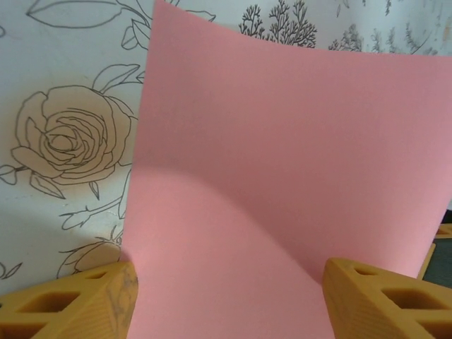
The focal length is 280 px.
**Question:** What side-to-side motion aligns the claw with the paper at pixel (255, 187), in centimetres? Return JSON. Count left as positive.
**Answer:** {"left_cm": -1}

**Question:** Can you tell me the distance from the gripper's fingers to the drawn rose at pixel (73, 130), in centimetres? Return JSON.
**Answer:** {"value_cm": 6}

**Question:** Tell me the along-axis distance from the gripper's tips to the paper. Report lengths in centimetres. Return JSON.
**Answer:** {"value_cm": 2}

